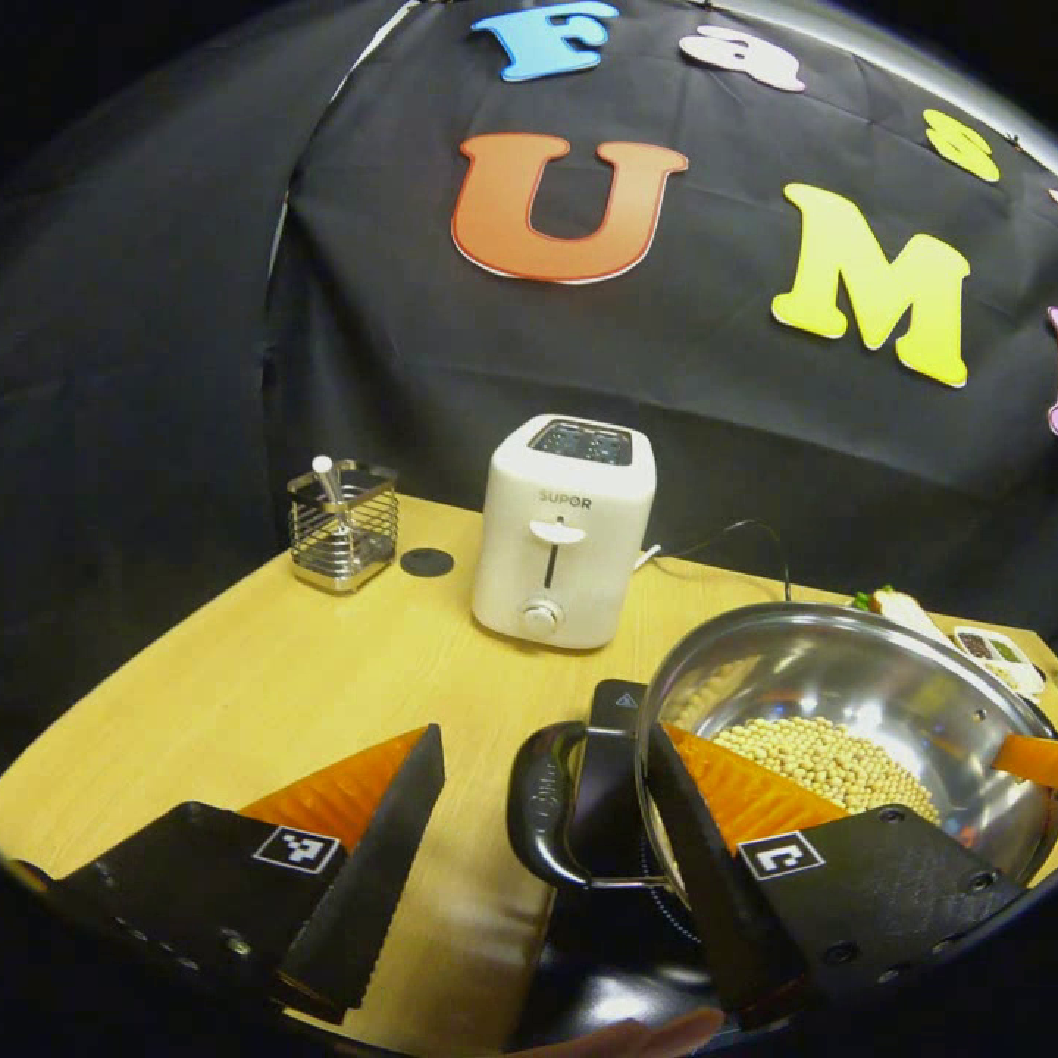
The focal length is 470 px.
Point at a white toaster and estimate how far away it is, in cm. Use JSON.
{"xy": [572, 468], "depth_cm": 31.1}
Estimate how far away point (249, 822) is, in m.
0.065
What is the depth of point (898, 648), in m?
0.225
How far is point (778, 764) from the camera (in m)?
0.190
